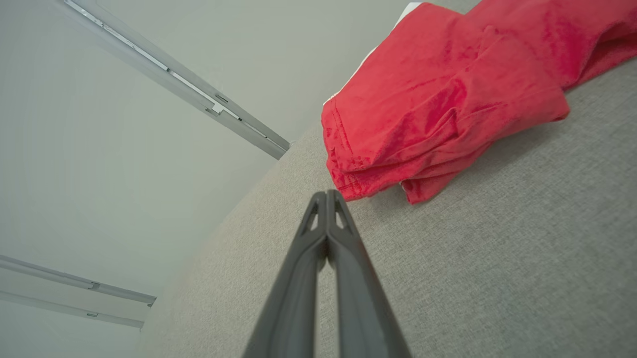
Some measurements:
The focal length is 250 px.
<question>Using depth, how far is point <163, 169> from point <458, 126> (centimetres)? Roughly is fine. Say it as you would aloud.</question>
<answer>eighty-six centimetres</answer>
<question>Straight-line distance, point <183, 146> to point <576, 92> (centimetres)? Roughly is fine. Say it as you would aloud.</question>
<answer>eighty-three centimetres</answer>
<question>Give me the depth of point <576, 92>. (in centimetres) Roughly is fine. Say it as you would aloud.</question>
<answer>fifteen centimetres</answer>
<question>Of point <225, 40> and point <458, 126>, which is a longer way from the camera?</question>
<answer>point <225, 40></answer>
<question>Is it point <53, 57> or point <180, 319> that's closer to the camera?</question>
<answer>point <180, 319></answer>
